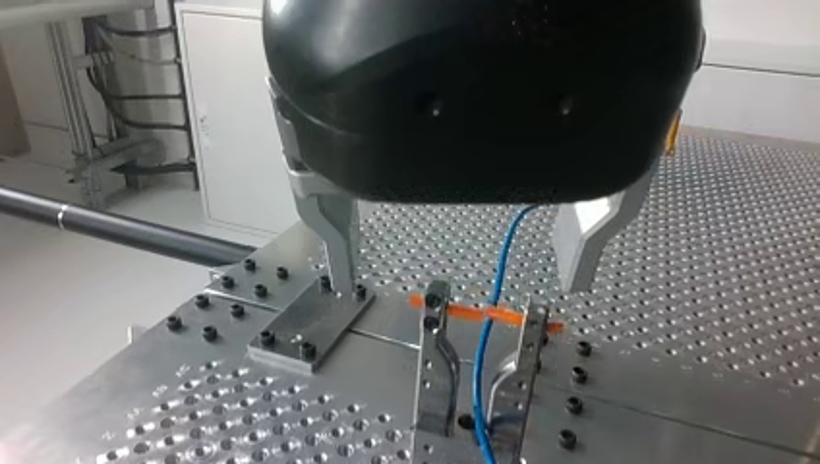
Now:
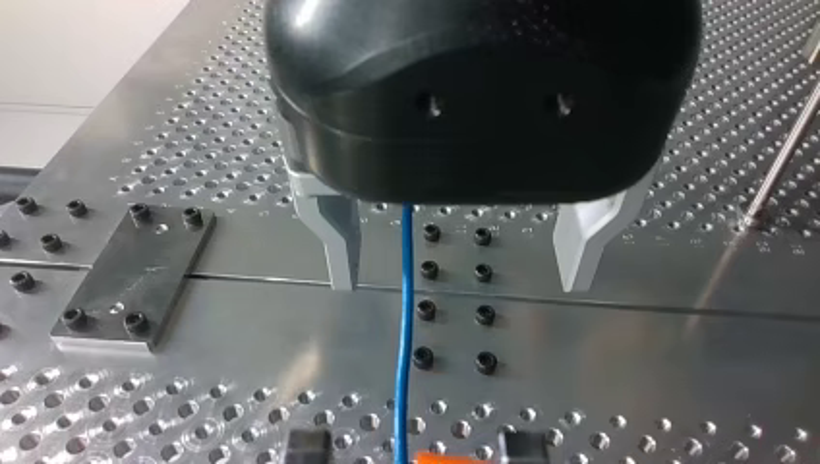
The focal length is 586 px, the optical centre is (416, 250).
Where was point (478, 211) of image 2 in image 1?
[585, 330]
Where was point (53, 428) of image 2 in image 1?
[237, 406]
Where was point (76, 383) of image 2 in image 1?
[257, 381]
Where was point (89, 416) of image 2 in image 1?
[261, 403]
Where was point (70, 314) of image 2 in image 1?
[265, 334]
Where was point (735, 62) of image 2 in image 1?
out of view
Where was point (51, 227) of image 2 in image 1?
[262, 281]
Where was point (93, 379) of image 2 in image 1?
[269, 381]
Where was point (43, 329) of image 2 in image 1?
[244, 342]
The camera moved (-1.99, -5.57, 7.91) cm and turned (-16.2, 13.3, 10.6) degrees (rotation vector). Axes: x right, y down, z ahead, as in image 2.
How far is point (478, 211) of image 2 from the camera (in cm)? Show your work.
In image 1: (585, 330)
Lens distortion: small
With the camera's turn undone = (585, 330) rotated by (16.2, -13.3, -10.6) degrees = (441, 144)
Shift in y = 144 - 211 = -67 px
Pixels from centre = 144 - 250 = -106 px
Depth = (focal length * move down - pixels from centre * move ahead) / shift = (586 * (-5.57) - (-106) * 7.91) / (-67) = (-3264.02 - (-838.46)) / (-67) = -2425.56 / (-67) = 36.2 cm
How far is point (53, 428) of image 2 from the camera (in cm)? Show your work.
In image 1: (237, 406)
Lens distortion: small
With the camera's turn undone = (237, 406) rotated by (16.2, -13.3, -10.6) degrees = (105, 288)
Shift in y = 288 - 428 = -140 px
Pixels from centre = 288 - 250 = 38 px
Depth = (focal length * move down - pixels from centre * move ahead) / shift = (586 * (-5.57) - 38 * 7.91) / (-140) = (-3264.02 - 300.58) / (-140) = -3564.6 / (-140) = 25.5 cm
